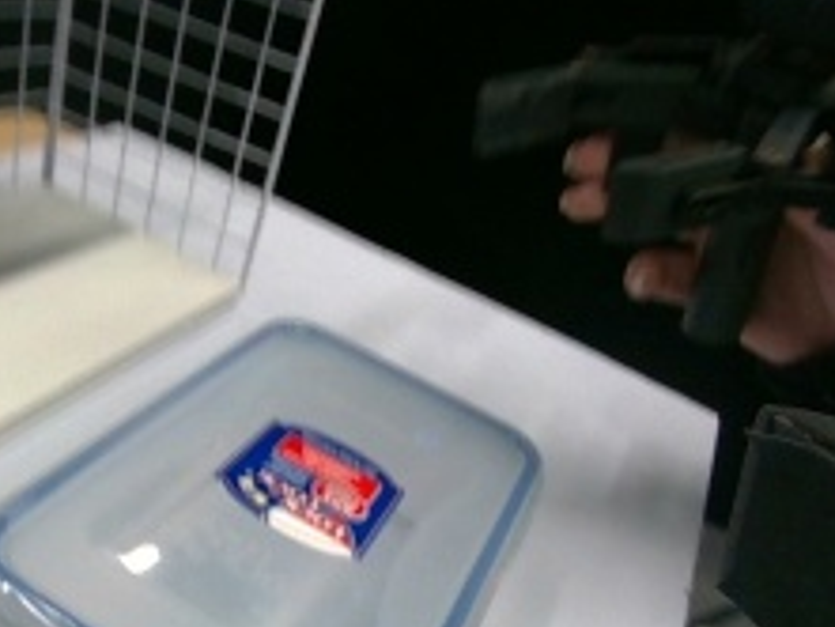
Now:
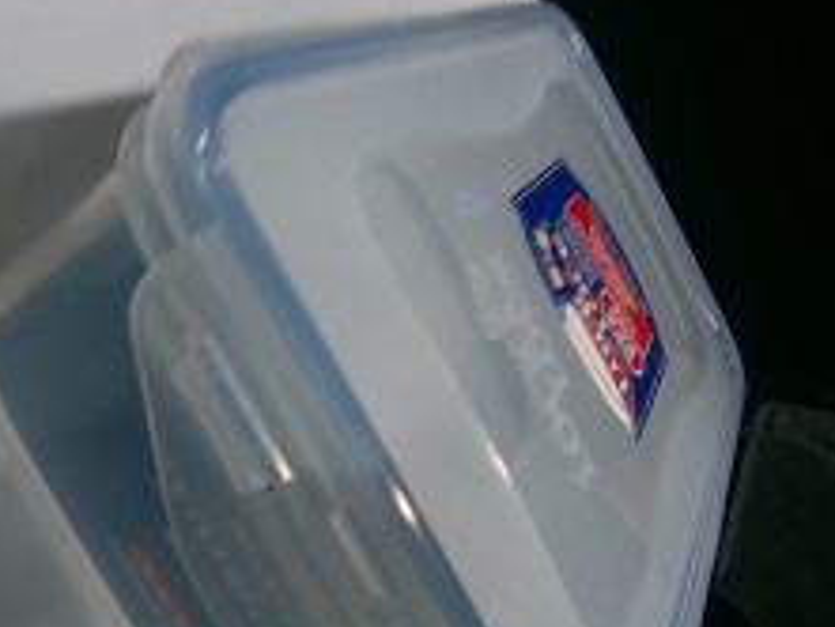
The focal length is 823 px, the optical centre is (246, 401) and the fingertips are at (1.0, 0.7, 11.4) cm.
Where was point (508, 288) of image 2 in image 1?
[210, 528]
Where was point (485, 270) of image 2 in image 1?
[188, 527]
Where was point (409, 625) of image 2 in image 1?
out of view
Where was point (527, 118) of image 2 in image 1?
[240, 411]
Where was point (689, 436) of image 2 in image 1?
[439, 532]
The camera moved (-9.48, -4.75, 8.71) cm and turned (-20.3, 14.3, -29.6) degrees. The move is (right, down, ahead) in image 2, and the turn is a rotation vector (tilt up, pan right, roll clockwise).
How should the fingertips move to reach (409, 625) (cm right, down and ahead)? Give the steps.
Match in image 1: out of view, so can't triangulate
Depth ≈ 9.9 cm
Right of the camera = (x - centre x) × depth / focal length = (409 - 246) × 9.9 / 823 = 2.0 cm
Down from the camera = (y - centre y) × depth / focal length = (625 - 401) × 9.9 / 823 = 2.7 cm
Offset = (right, down, depth) - fingertips = (2.0, 2.7, 9.9) - (1.0, 0.7, 11.4) = (1.0, 2.0, -1.5) cm
Between the fingers? maybe
